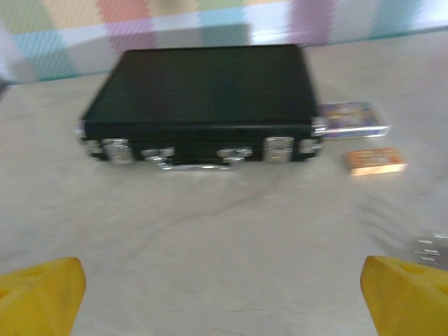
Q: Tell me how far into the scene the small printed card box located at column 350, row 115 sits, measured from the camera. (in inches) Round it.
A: 15 inches.
